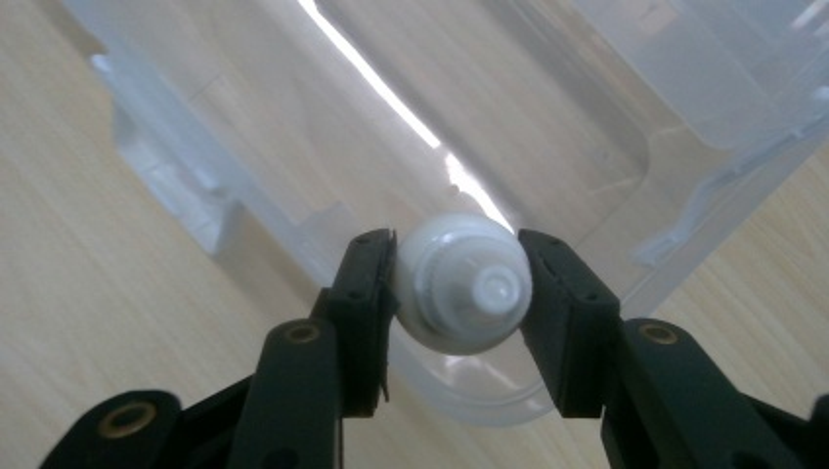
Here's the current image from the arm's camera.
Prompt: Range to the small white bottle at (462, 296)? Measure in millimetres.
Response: I'd estimate 78 millimetres.

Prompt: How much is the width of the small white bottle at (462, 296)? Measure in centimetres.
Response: Around 2.8 centimetres, I'd say.

